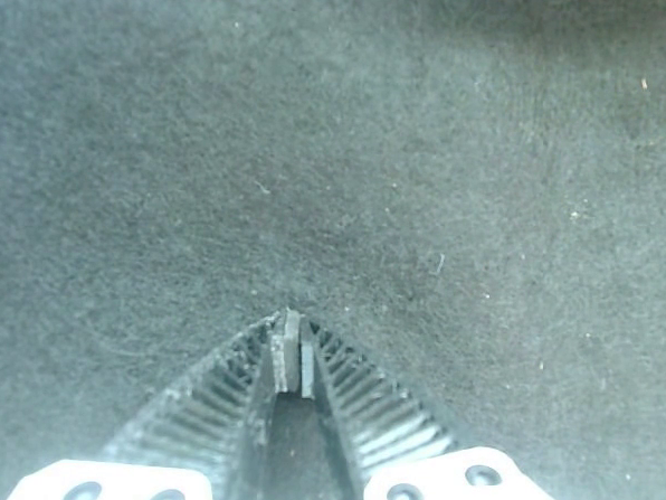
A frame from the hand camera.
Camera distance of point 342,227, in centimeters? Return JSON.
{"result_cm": 13.1}

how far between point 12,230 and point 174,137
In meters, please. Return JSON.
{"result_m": 0.046}

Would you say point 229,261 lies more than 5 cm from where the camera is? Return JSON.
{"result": true}

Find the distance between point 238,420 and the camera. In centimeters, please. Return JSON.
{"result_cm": 10.1}

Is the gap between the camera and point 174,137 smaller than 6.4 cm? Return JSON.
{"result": false}

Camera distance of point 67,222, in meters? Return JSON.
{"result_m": 0.124}

